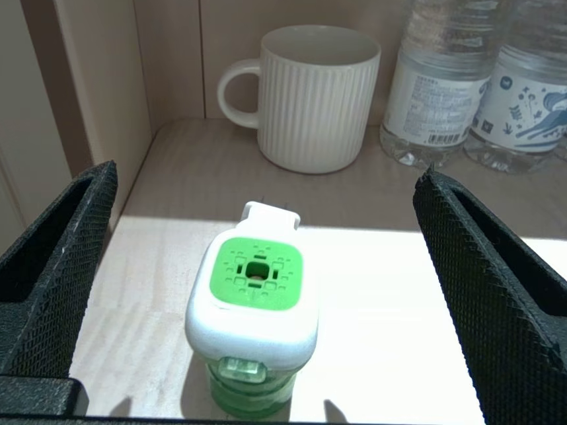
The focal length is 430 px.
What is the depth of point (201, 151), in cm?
39.0
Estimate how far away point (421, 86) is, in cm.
33.0
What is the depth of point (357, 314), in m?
0.252
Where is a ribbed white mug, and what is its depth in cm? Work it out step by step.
Position in the image: (314, 98)
Endpoints: (220, 78), (369, 111)
Apparent size = √((369 - 220)² + (111 - 78)²) = 153 px
Real size ≈ 12.3 cm
Distance = focal length × real size / apparent size = 430 × 12.3 / 153 = 34.6 cm
